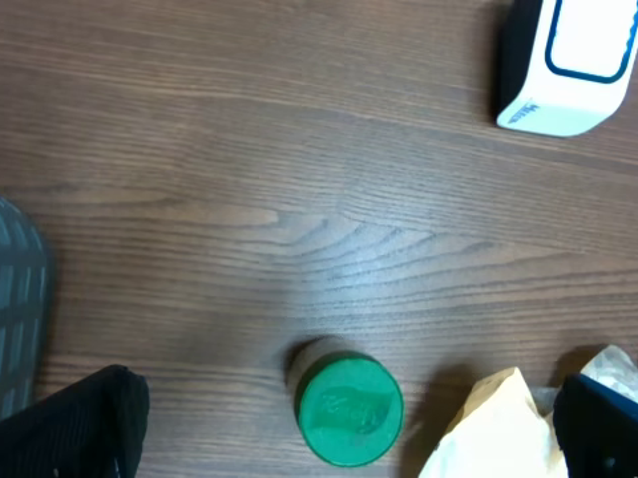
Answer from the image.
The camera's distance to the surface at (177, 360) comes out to 12.9 in.
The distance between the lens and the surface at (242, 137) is 13.7 in.
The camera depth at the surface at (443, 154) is 14.5 in.
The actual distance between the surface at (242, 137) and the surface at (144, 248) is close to 4.5 in.
